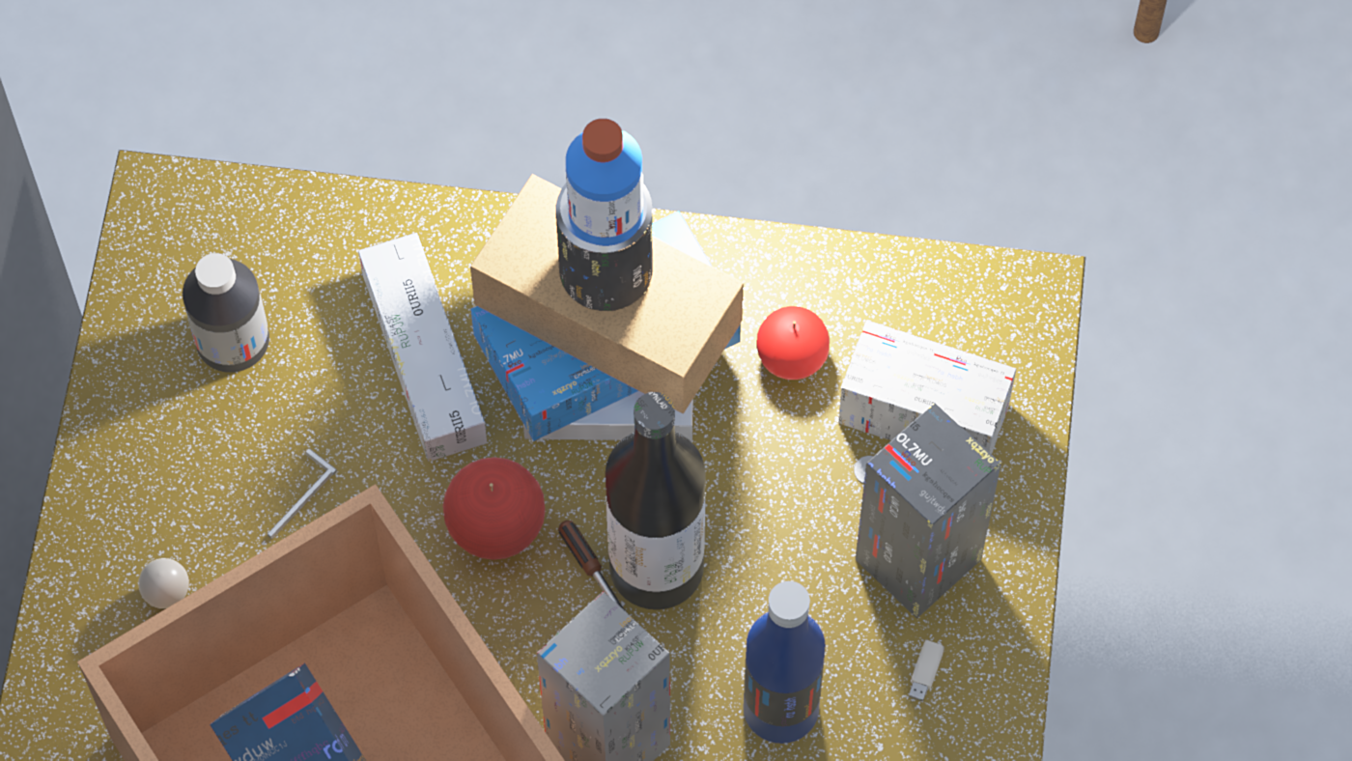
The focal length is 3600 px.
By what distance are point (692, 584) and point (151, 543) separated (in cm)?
43.9

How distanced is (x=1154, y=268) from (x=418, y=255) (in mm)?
1036

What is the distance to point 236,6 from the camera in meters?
3.86

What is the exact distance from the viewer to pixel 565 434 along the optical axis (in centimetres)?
293.1

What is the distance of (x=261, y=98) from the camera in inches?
149.98

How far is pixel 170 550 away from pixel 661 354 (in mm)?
436

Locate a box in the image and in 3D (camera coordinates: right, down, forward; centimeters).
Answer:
(620,341), at (-4.3, -3.1, 281.2)

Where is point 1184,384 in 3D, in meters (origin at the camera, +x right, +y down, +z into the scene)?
(0.518, 0.004, 3.668)

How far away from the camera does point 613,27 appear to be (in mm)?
3846

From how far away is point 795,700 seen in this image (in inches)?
108.05

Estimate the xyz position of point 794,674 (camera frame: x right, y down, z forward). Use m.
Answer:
(0.089, 0.220, 2.700)

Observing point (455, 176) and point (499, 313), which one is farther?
point (455, 176)

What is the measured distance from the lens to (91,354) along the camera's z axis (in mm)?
2974

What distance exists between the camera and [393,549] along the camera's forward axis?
2.75 metres

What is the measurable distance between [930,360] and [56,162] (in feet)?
4.09

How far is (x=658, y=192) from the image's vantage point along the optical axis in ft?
12.34

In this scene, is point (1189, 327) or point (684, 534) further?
point (1189, 327)

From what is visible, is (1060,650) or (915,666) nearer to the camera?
(915,666)
